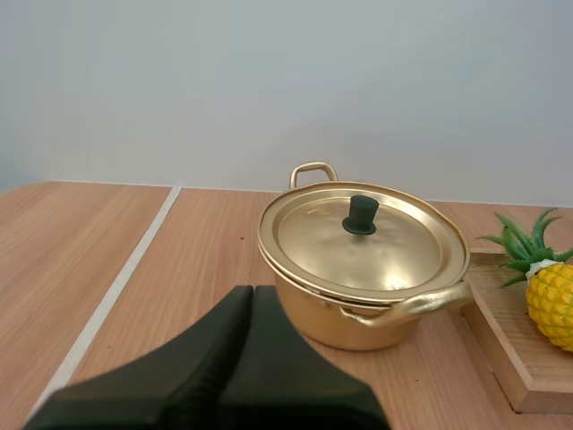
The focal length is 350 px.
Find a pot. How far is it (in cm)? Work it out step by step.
Location: (364, 259)
Endpoints: (259, 228), (461, 304)
Apparent size = sqrt((461 - 259)^2 + (304 - 228)^2) = 216 px
Real size: about 15.8 cm
Depth = focal length * real size / apparent size = 350 * 15.8 / 216 = 25.6 cm
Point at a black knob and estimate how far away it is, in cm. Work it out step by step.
Location: (359, 223)
Endpoints: (358, 234), (362, 195)
Apparent size = sqrt((362 - 358)^2 + (234 - 195)^2) = 39 px
Real size: about 3.2 cm
Depth = focal length * real size / apparent size = 350 * 3.2 / 39 = 28.7 cm
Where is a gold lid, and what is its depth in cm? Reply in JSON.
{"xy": [416, 253], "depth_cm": 26.9}
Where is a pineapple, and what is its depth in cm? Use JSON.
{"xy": [548, 272], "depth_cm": 27.8}
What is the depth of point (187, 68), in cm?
41.4
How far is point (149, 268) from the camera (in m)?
0.35
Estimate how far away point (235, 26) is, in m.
0.39
